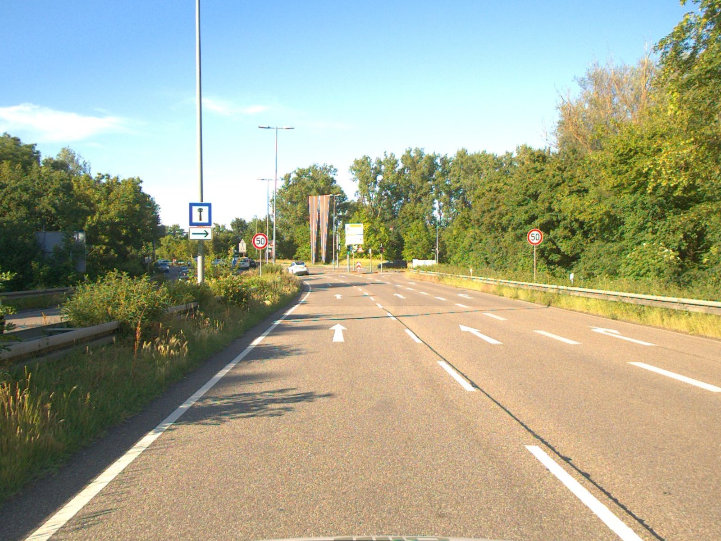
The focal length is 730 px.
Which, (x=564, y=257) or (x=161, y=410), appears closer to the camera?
(x=161, y=410)

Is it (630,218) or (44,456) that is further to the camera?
(630,218)

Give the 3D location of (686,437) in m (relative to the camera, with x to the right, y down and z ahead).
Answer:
(3.05, 1.49, 6.85)

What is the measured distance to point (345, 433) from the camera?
22.5 feet

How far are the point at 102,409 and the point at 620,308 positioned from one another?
61.5 feet

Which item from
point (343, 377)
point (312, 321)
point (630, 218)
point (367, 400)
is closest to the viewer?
point (367, 400)

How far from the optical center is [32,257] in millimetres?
39744

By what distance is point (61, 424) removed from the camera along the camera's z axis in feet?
20.4

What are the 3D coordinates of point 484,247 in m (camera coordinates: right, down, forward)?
(10.14, -1.76, 59.79)

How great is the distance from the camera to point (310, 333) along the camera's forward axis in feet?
56.1

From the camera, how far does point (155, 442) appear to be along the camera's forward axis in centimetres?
637

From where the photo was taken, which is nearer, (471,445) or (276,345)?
(471,445)

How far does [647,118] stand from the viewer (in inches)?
1458

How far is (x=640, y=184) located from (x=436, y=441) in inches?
1118

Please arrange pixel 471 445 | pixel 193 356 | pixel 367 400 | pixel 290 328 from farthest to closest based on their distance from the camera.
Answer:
pixel 290 328, pixel 193 356, pixel 367 400, pixel 471 445

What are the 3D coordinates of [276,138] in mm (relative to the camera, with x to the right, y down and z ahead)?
(-5626, -8403, 48524)

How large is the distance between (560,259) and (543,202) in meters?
3.73

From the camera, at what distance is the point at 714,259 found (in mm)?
24885

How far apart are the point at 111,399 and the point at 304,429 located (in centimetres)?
211

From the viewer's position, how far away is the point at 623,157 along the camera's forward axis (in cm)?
3314

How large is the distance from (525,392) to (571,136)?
62249mm

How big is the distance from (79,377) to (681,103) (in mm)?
27743

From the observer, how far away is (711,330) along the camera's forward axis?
669 inches
